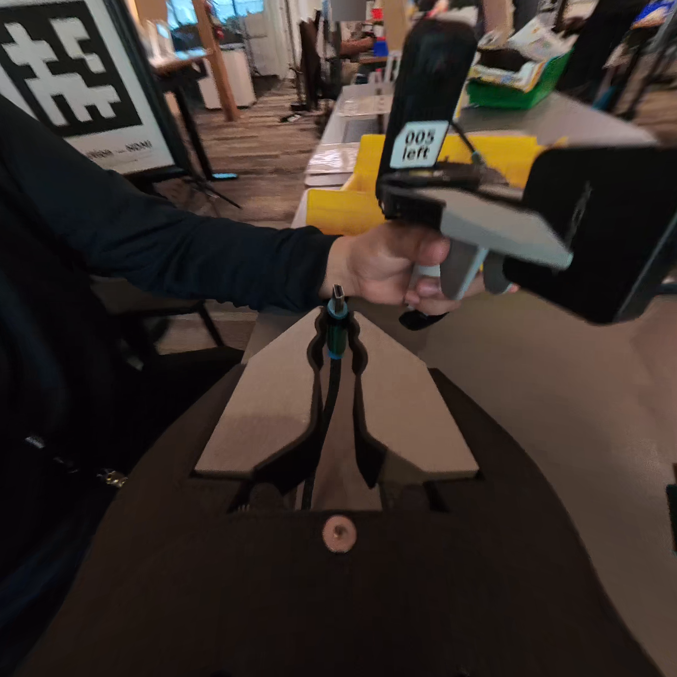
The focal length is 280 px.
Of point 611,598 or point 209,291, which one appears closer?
point 611,598

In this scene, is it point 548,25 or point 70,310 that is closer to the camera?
point 70,310

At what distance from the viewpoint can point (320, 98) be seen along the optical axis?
364.1 cm

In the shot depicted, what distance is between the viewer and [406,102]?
7.64 inches

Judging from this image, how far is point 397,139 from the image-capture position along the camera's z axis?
212 mm

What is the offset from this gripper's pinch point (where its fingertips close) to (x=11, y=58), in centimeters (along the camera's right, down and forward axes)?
(-48.8, -40.4, 27.1)

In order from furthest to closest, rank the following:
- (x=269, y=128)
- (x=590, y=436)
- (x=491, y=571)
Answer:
(x=269, y=128), (x=590, y=436), (x=491, y=571)

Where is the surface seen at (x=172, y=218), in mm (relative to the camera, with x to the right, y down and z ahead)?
(-205, -148, 351)

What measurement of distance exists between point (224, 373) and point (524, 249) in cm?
44.7

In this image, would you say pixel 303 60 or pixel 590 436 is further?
pixel 303 60

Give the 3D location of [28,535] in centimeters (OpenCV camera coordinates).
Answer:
(-27.6, 17.6, 25.3)

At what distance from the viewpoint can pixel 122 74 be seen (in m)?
0.47

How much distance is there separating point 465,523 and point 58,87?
76.2 centimetres

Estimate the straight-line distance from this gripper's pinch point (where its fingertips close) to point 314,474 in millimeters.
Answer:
133

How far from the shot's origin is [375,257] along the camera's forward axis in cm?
23.3

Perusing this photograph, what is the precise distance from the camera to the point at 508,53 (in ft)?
2.42

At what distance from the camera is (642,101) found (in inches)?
137.47

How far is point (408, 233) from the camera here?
7.54 inches

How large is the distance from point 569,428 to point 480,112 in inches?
39.86

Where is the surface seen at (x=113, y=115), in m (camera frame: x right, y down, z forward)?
(-0.395, -0.391, 0.499)

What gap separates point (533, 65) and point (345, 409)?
100.7 cm

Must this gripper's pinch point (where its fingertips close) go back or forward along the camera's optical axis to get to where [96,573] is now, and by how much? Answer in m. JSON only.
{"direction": "back", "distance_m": 0.105}

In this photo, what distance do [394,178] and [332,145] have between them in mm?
675

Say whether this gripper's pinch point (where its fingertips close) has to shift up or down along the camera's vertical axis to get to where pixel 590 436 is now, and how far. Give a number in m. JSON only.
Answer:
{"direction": "down", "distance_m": 0.092}

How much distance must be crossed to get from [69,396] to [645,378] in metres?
0.55

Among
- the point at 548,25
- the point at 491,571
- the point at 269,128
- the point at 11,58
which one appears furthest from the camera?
the point at 269,128

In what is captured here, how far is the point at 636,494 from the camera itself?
197 millimetres
